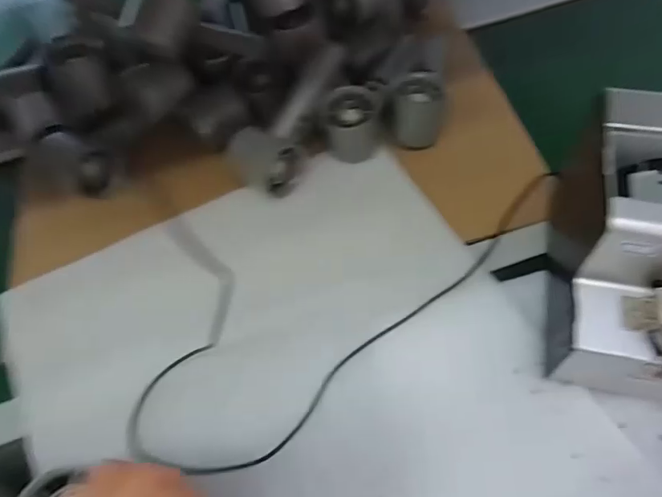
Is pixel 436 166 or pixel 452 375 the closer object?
pixel 452 375

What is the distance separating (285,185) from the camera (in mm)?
478

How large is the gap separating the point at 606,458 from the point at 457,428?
0.350ft

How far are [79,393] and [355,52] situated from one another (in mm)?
427

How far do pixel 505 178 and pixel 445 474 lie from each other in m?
0.29

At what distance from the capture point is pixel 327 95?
1.506ft

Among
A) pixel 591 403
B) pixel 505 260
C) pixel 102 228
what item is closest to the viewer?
pixel 591 403

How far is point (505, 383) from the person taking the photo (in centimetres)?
36.4

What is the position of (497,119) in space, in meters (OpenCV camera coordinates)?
(0.175, -0.135, 0.478)

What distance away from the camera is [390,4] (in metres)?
0.55

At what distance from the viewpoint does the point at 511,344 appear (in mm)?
371

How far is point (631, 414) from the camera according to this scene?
33.8 centimetres

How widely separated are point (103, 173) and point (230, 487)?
33.8cm

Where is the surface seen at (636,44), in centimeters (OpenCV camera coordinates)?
(43.7, -29.1, 63.9)

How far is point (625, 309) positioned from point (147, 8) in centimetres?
48.9

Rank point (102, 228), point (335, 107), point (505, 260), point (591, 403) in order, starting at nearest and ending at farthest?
1. point (591, 403)
2. point (505, 260)
3. point (335, 107)
4. point (102, 228)

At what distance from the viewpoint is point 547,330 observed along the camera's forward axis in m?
0.37

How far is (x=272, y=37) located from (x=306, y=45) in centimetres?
3.6

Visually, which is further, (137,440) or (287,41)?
(287,41)

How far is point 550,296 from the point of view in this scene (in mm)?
385

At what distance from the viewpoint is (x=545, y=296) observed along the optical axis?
0.39 m

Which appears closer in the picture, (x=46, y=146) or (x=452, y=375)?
(x=452, y=375)

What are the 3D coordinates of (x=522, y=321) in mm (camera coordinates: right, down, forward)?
(159, 60, 376)
